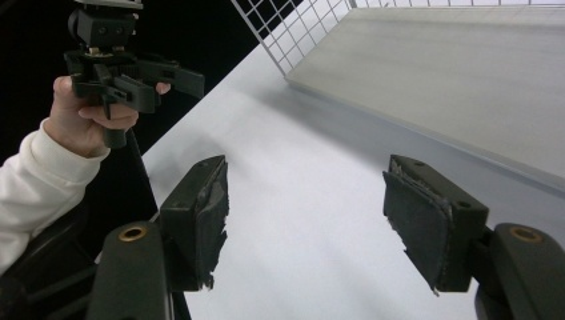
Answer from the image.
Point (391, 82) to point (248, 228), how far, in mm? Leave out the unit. 214
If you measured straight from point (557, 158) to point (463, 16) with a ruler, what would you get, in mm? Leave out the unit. 186
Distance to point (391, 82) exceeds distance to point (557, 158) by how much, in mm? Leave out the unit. 117
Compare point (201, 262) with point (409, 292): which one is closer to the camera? point (201, 262)
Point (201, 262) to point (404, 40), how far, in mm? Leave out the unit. 335
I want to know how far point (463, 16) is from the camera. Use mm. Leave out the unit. 294
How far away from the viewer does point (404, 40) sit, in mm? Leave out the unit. 323
